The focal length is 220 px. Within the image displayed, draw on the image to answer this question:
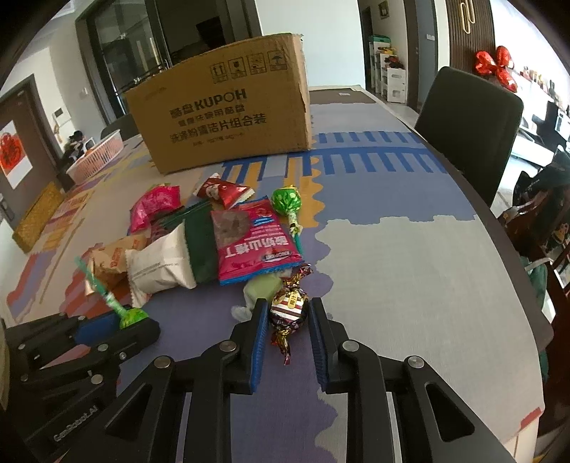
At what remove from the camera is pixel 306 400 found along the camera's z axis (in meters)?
0.093

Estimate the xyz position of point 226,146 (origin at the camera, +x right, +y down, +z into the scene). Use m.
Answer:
(-0.077, -0.123, 0.247)

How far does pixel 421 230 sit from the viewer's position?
0.152m

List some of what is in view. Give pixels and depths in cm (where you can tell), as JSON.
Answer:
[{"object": "dark chair", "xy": [467, 127]}, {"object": "foil-wrapped round candy", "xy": [289, 313], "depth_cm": 11.0}]

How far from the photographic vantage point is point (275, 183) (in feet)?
0.712

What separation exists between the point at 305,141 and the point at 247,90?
90 mm

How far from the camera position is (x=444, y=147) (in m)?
0.495

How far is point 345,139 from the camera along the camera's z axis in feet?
0.867

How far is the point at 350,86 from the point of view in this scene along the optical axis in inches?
20.58

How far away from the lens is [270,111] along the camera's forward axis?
0.207m

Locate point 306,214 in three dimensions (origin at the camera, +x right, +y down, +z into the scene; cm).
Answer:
(1.5, -2.5, 18.1)

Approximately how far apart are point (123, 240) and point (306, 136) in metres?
0.224

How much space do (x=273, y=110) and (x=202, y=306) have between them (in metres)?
0.205

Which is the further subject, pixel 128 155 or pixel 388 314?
pixel 128 155

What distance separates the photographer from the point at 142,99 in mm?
183

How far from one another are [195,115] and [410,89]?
11.663 ft

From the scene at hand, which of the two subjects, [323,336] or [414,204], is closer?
[323,336]

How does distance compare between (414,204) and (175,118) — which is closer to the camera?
(414,204)
